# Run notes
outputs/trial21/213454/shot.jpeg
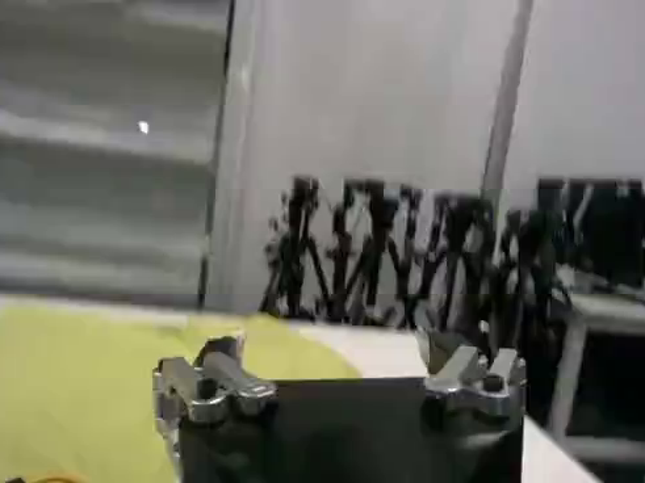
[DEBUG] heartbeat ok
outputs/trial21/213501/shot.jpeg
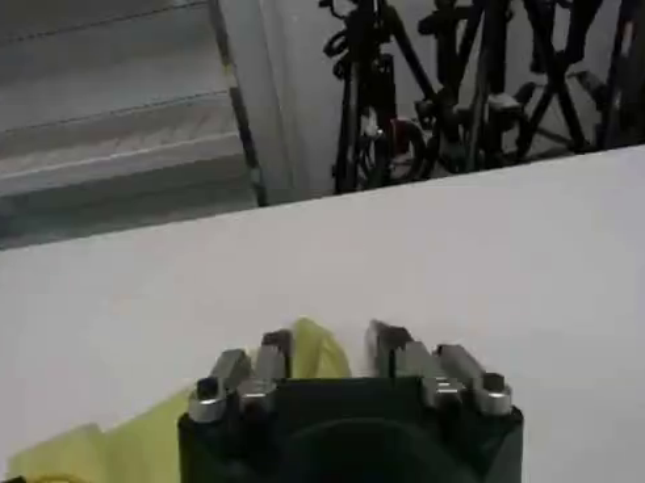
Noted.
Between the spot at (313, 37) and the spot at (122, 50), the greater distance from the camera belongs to the spot at (313, 37).
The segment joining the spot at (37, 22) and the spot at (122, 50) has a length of 0.20 meters.
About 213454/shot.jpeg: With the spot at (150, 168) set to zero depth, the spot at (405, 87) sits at 0.31 meters.
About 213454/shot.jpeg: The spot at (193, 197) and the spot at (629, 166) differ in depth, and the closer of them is the spot at (193, 197).
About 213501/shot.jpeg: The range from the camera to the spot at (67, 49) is 1.04 meters.
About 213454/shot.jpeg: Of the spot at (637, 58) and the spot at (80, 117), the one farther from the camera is the spot at (637, 58).
